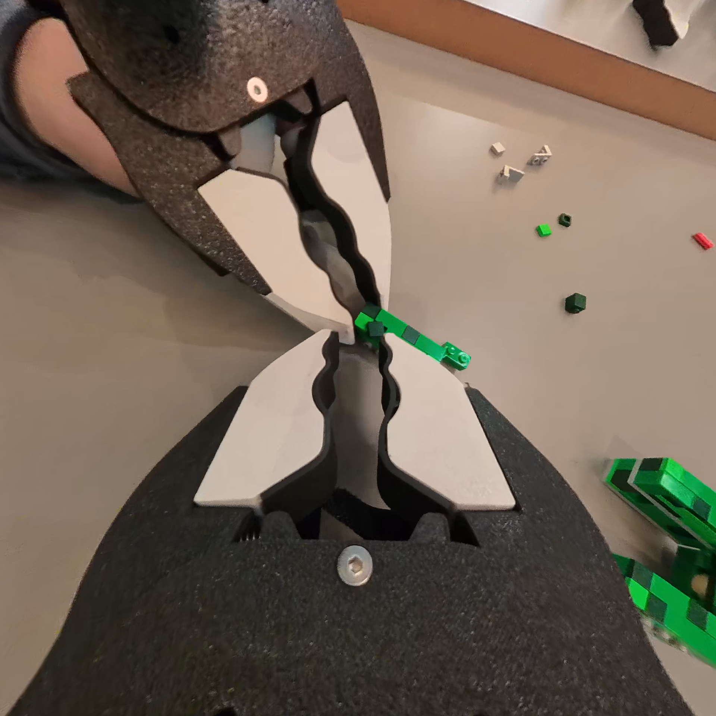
> What's the range from the camera to the spot at (546,122) in centimetres?
25.1
> Need the farther of the spot at (616,213) and the spot at (234,229) from the camera.
spot at (616,213)
> I want to know how far the spot at (499,423) is from the camera. I need it in centimetres.
8.2
